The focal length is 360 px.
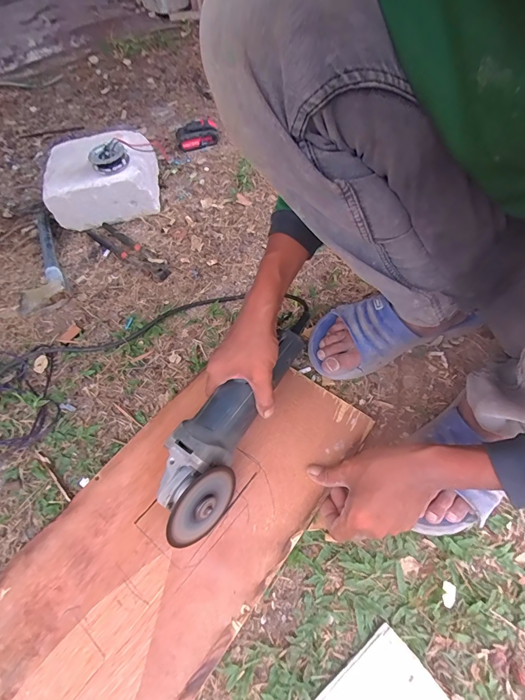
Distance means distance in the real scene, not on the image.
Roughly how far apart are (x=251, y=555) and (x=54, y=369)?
1.320ft

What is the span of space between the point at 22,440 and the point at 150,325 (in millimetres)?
243

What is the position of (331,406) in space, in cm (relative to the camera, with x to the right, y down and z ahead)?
(9.8, 8.0, 50.7)

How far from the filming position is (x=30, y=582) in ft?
1.306

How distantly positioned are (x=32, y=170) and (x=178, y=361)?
78.4 cm

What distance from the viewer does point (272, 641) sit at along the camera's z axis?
1.229ft

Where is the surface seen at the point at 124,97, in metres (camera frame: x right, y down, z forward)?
(-0.444, -0.815, 1.146)

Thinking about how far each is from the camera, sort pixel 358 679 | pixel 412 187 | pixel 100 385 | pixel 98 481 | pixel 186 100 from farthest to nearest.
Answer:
pixel 186 100, pixel 100 385, pixel 98 481, pixel 358 679, pixel 412 187

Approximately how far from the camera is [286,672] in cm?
35.9

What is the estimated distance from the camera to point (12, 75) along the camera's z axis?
1.241 meters

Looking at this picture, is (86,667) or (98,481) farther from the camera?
(98,481)

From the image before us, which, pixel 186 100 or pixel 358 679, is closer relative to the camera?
pixel 358 679

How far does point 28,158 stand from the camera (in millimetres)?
978

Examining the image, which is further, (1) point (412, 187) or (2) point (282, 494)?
(2) point (282, 494)

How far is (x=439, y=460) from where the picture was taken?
13.66 inches

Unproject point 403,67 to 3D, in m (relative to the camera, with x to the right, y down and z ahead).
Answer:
(0.092, -0.185, 0.232)

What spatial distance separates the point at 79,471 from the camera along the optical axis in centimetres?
47.8

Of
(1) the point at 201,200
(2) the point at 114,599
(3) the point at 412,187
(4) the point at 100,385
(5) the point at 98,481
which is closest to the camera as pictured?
(3) the point at 412,187

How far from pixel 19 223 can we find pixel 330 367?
2.572ft

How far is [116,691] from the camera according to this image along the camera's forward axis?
0.347 meters

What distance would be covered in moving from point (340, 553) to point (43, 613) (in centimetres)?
33.0

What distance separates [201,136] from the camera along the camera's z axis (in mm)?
896
